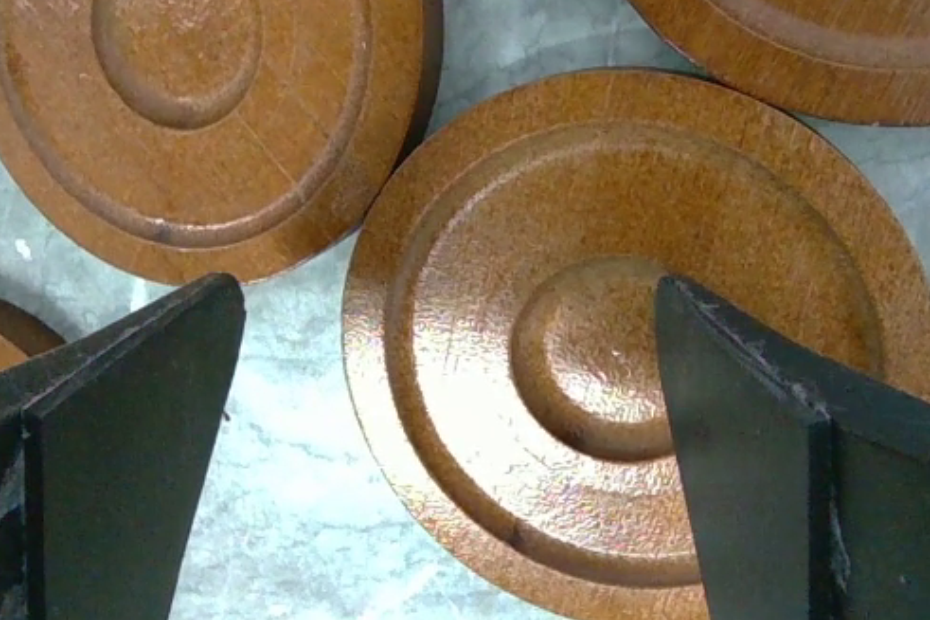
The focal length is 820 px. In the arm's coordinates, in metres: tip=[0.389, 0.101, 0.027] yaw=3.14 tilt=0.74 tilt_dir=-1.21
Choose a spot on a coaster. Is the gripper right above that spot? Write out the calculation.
Coaster: pixel (622, 177)
Going straight down, the gripper lands at: (464, 280)
Error right in the image ~ 0.029 m
Error up in the image ~ 0.022 m
Image right, in the arm's axes = (cos(yaw), sin(yaw)) = (cos(3.14), sin(3.14)) = (-1.000, 0.002)
Image up, in the arm's axes = (-sin(yaw), cos(yaw)) = (-0.002, -1.000)
Move = error right * image right + error up * image up = 0.029 * (-1.000, 0.002) + 0.022 * (-0.002, -1.000) = (-0.029, -0.022) m
New position = tip + move = (0.389, 0.101) + (-0.029, -0.022) = (0.360, 0.079) m
Length of the move = sqrt((-0.029)**2 + (-0.022)**2) = 0.036 m
Lined up (within 0.02 m)? 0.036 >= 0.02, so no
